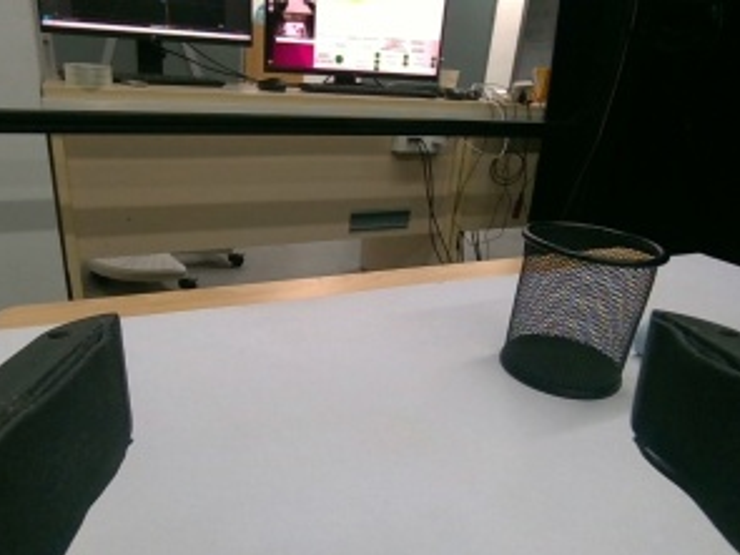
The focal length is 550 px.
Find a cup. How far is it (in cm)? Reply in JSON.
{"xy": [588, 269], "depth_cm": 32.7}
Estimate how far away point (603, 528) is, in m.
0.255
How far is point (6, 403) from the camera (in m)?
0.063
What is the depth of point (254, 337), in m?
0.417
